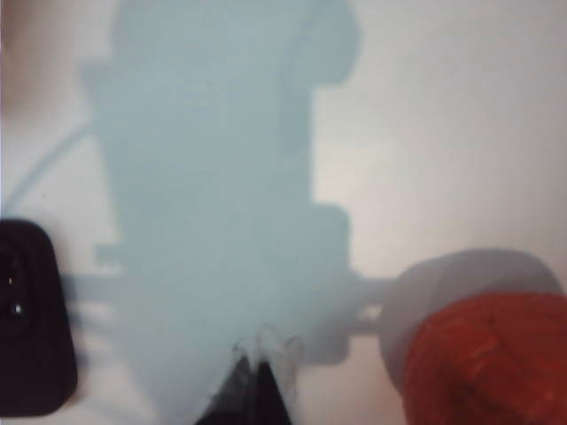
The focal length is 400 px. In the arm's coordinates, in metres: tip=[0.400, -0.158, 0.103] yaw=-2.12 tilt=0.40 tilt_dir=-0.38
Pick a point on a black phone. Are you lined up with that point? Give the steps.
Black phone: pixel (38, 365)
Where the gripper would land: (278, 294)
Error right in the picture ≈ -0.091 m
Error up in the picture ≈ -0.029 m
Picture right, in the arm's axes = (cos(yaw), sin(yaw)) = (cos(-2.12), sin(-2.12)) = (-0.522, -0.853)
Picture up, in the arm's axes = (-sin(yaw), cos(yaw)) = (0.853, -0.522)
Move = error right × picture right + error up × picture up = -0.091 × (-0.522, -0.853) + (-0.029) × (0.853, -0.522) = (0.023, 0.093) m
Target = tip + move = (0.400, -0.158) + (0.023, 0.093) = (0.423, -0.065) m
Distance to move = √(0.023² + 0.093²) = 0.096 m
Lined up (within 0.02 m)? 0.096 ≥ 0.02, so no
